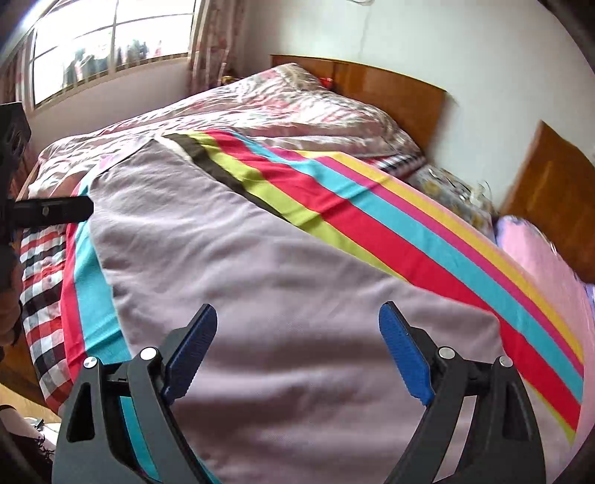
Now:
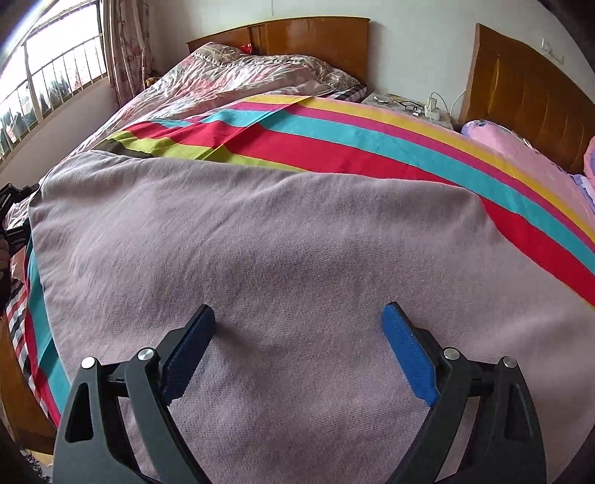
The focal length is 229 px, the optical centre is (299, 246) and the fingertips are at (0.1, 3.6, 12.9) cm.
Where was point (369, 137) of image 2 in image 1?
[434, 243]
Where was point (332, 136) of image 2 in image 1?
[406, 233]
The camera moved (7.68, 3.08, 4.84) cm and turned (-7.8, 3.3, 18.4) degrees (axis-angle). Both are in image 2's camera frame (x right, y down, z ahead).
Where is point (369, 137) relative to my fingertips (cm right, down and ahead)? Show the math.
Match in image 1: (434, 243)
Lens distortion: too large to triangulate
Depth by eye ≈ 26.1 cm
Right of the camera ≈ 8.9 cm
Down from the camera ≈ -13.9 cm
Offset = (right, down, depth) - fingertips = (8.9, -13.9, 26.1) - (0.1, 3.6, 12.9) = (8.8, -17.5, 13.2) cm
Between the fingers? no
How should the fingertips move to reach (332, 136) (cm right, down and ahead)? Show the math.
Match in image 1: (406, 233)
Lens distortion: too large to triangulate
Depth by eye ≈ 26.4 cm
Right of the camera ≈ 4.2 cm
Down from the camera ≈ -14.0 cm
Offset = (right, down, depth) - fingertips = (4.2, -14.0, 26.4) - (0.1, 3.6, 12.9) = (4.1, -17.6, 13.5) cm
Between the fingers? no
